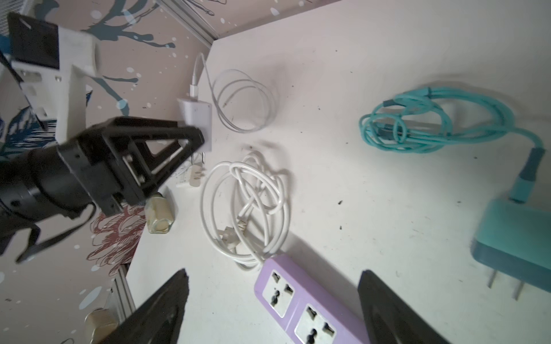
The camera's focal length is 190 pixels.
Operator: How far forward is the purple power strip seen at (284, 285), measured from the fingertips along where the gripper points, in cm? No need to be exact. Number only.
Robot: 8
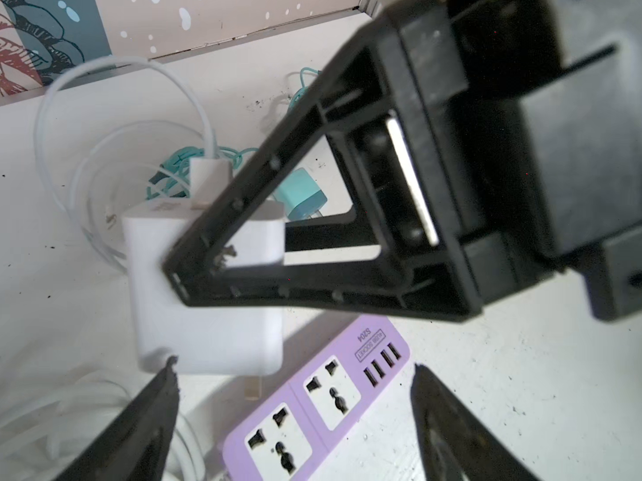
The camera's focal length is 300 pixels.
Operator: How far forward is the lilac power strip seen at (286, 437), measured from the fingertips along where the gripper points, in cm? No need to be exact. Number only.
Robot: 5
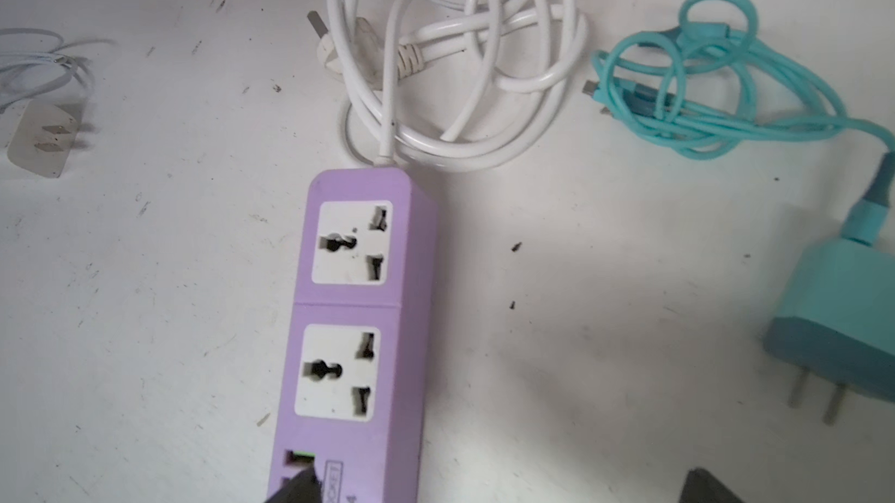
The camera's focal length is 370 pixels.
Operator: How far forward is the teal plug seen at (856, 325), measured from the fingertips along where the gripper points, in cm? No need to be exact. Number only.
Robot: 5
